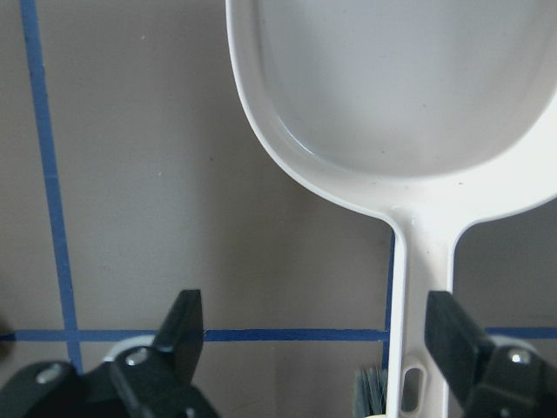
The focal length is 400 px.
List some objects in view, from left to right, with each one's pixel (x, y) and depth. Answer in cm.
brush with grey bristles: [370, 386], 29.7 cm
white plastic pan: [433, 120], 25.7 cm

